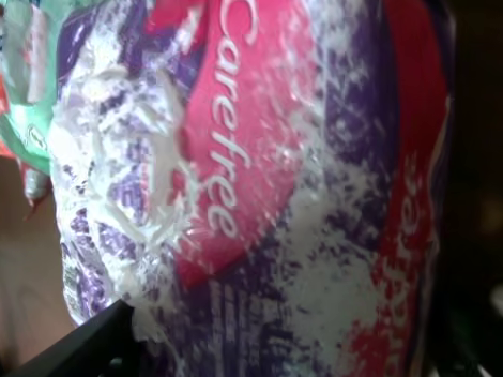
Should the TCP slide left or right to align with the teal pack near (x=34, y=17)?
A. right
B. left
B. left
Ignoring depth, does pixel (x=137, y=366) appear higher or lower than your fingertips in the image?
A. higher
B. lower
B. lower
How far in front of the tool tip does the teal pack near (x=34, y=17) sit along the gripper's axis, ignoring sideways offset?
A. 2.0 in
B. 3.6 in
B. 3.6 in
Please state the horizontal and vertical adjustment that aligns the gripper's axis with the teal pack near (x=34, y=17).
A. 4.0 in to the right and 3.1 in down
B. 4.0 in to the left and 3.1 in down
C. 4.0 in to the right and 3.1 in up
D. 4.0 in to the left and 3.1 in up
D. 4.0 in to the left and 3.1 in up
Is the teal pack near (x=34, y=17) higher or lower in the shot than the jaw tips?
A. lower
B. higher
B. higher
